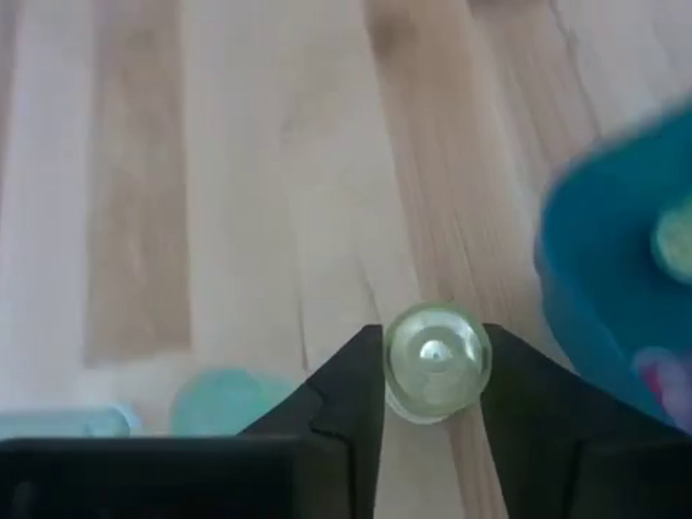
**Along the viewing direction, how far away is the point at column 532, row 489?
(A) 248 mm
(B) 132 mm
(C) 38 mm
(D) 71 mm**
(D)

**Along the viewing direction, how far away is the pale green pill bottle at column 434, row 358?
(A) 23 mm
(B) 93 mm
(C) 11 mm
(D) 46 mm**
(B)

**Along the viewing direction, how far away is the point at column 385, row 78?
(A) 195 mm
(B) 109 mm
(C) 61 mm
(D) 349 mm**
(A)

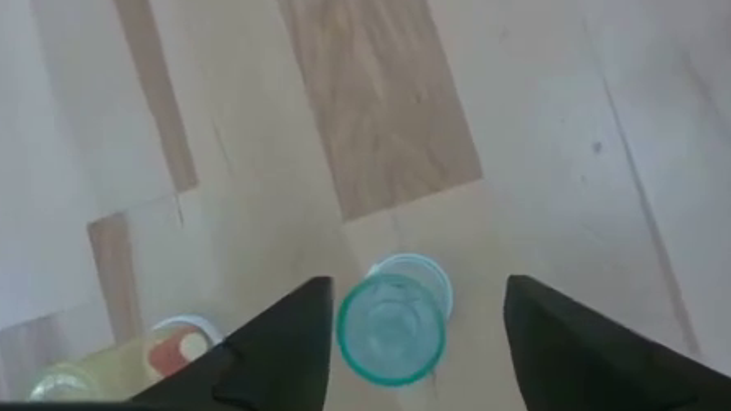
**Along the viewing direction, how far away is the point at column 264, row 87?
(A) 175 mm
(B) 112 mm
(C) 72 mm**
(A)

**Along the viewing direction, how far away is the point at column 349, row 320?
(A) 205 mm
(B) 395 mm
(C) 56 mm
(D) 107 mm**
(D)

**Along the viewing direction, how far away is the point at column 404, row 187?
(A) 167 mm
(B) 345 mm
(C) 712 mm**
(A)

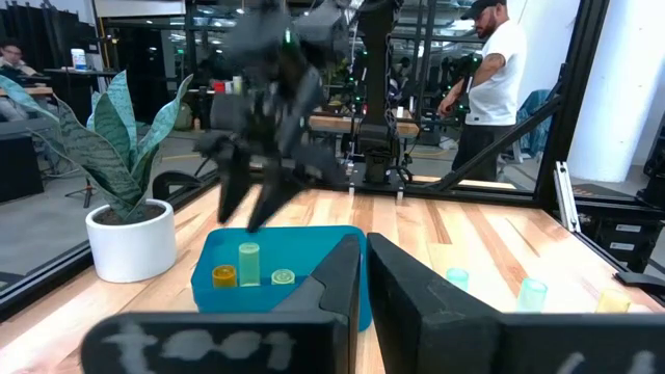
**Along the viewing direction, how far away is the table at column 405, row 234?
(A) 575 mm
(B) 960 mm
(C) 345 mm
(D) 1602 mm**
(A)

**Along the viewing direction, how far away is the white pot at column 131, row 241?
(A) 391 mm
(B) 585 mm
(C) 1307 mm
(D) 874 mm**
(A)

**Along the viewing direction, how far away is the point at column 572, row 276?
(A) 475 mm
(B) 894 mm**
(A)

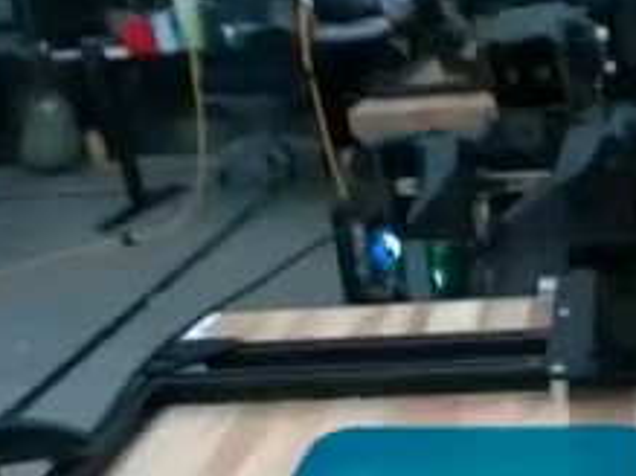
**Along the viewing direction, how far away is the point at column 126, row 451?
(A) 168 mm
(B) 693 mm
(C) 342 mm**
(B)

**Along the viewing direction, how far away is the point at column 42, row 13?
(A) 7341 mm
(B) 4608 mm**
(B)

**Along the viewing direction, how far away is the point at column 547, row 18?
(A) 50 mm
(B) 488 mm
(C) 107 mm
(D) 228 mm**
(B)

